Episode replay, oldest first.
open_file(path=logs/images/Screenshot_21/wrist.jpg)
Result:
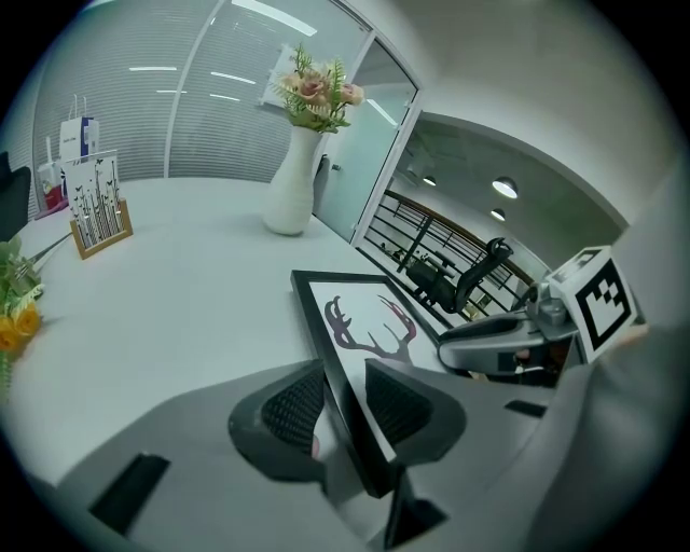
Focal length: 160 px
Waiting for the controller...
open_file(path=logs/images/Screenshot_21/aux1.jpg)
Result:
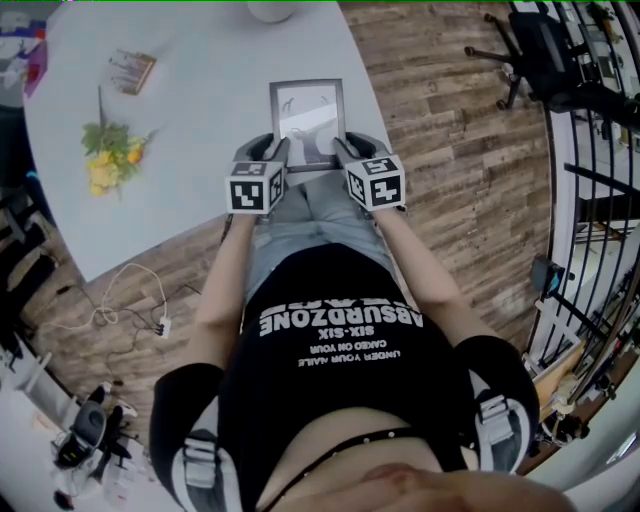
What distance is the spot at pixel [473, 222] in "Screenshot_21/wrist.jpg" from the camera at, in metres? 4.18 m
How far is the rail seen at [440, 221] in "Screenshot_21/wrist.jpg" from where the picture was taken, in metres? 1.67 m
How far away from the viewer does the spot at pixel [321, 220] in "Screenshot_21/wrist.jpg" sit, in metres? 2.80 m
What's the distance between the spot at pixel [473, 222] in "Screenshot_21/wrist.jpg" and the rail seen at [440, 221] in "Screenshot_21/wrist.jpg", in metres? 4.01 m
